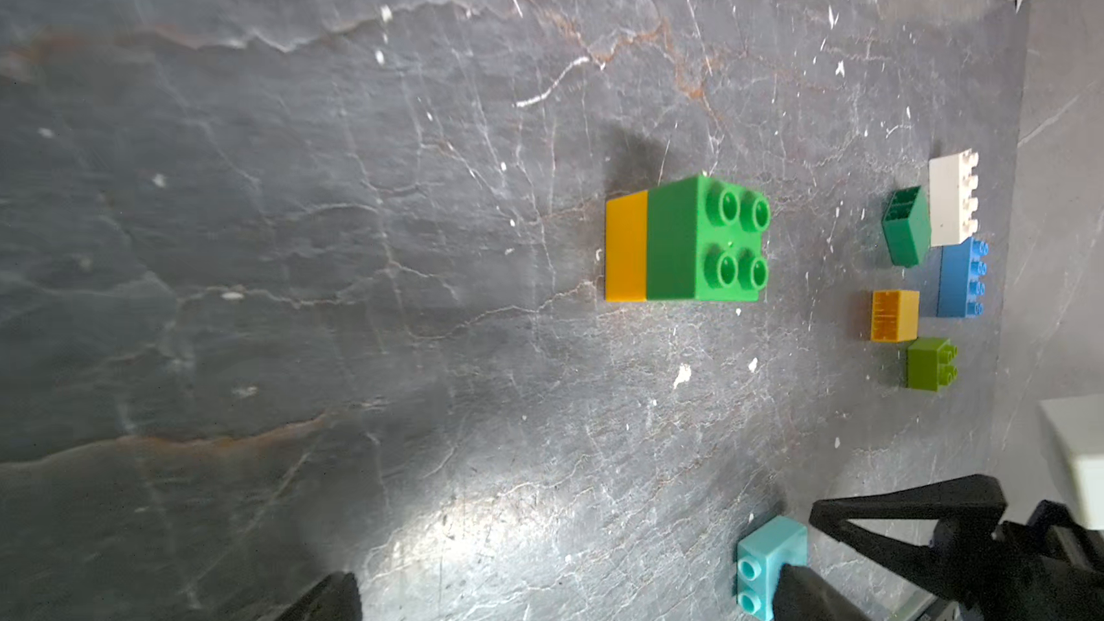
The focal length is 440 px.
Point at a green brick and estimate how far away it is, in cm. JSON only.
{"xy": [709, 218], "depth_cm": 11.8}
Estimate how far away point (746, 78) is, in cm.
18.9
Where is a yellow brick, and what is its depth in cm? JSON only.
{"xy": [623, 210], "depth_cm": 14.0}
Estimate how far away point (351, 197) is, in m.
0.101
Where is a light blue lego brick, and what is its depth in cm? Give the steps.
Position in the image: (774, 547)
Edge pixels: (740, 607), (792, 519)
Size in the image = √((792 - 740)² + (607 - 519)²) = 102 px
Real size ≈ 4.8 cm
Depth = focal length · real size / size in the image = 440 · 4.8 / 102 = 20.7 cm
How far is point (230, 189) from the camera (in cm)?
8.8
